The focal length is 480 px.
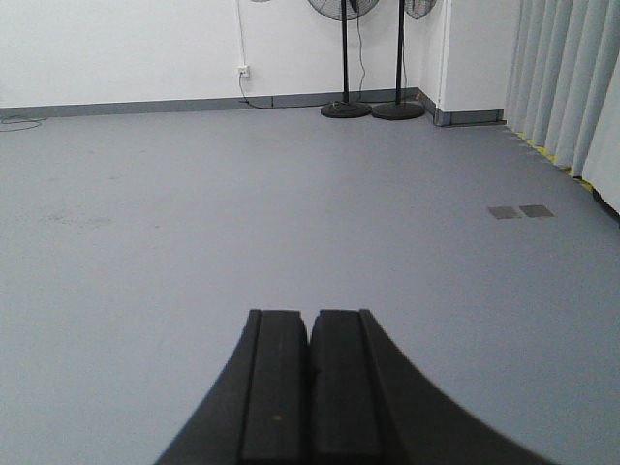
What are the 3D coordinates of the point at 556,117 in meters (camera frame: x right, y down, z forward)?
(1.221, -0.496, 2.420)

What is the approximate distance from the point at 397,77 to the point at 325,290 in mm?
2181

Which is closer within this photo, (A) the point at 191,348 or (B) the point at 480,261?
(A) the point at 191,348

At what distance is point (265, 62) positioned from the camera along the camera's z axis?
3.677 metres

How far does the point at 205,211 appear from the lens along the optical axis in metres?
2.229

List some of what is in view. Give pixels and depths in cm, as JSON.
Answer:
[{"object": "floor", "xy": [292, 194], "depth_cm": 235.1}]

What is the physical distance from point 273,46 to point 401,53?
3.172ft

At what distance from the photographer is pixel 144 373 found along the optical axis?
4.413 feet

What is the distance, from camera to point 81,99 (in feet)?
12.624

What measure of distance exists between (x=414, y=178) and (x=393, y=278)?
88.2 centimetres

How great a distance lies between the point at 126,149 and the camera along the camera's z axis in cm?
308.1

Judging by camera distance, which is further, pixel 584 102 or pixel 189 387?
pixel 584 102

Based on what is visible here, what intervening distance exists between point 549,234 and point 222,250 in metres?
1.283

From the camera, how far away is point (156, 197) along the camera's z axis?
95.05 inches

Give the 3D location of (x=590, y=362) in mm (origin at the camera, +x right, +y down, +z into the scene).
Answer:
(748, 392, 1304)

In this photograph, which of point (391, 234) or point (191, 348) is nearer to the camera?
point (191, 348)

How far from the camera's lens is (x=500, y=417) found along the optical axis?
3.834ft

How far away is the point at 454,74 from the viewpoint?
2.976 metres
